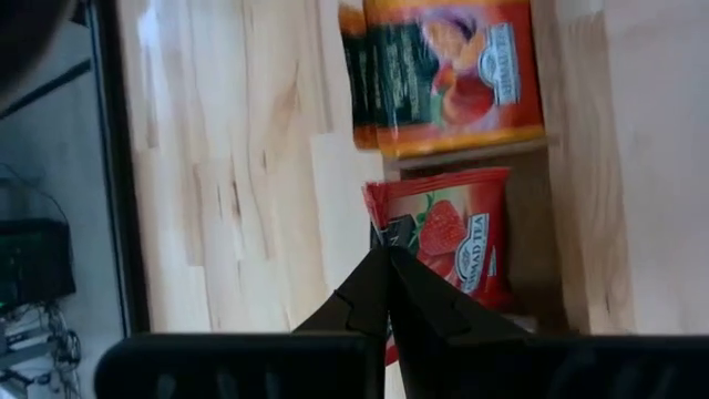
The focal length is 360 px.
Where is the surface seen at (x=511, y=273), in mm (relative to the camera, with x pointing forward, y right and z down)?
(187, 81, 37)

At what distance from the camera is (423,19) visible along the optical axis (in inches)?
5.77

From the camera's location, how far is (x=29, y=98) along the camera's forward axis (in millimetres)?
2409

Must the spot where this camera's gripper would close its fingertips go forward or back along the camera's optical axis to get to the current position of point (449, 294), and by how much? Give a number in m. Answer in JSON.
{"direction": "back", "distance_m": 0.035}

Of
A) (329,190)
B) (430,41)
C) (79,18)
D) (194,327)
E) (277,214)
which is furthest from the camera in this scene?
(79,18)

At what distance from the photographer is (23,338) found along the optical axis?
2385 millimetres

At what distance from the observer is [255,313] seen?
0.948 feet

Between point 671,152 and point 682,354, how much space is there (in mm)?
165

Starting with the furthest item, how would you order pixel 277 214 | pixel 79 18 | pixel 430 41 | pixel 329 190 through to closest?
pixel 79 18 > pixel 277 214 > pixel 329 190 > pixel 430 41

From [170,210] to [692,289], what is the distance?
1.222 ft

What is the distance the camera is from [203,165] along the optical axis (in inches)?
12.26

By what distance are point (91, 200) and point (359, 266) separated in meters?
2.495

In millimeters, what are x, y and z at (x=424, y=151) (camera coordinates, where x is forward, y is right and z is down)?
(150, 28, -22)

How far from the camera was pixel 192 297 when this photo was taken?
32.9cm

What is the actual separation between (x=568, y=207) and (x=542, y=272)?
0.035 metres

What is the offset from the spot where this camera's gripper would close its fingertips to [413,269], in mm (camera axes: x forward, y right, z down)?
(-21, 4, -3)

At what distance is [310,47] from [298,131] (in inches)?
2.31

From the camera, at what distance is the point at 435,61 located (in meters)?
0.147

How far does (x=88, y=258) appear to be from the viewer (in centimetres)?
211.7

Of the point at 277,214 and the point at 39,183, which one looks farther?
the point at 39,183

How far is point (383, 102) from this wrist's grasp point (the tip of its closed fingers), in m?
0.070

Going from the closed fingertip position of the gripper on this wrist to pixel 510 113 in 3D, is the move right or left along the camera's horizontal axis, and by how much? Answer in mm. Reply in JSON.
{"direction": "right", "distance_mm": 55}

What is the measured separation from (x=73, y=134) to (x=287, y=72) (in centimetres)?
249.7

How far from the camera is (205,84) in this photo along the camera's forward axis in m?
0.305

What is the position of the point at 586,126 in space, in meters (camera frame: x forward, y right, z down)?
(0.171, 0.111, -0.037)

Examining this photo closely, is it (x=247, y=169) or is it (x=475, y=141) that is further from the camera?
(x=247, y=169)

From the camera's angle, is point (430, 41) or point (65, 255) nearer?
point (430, 41)
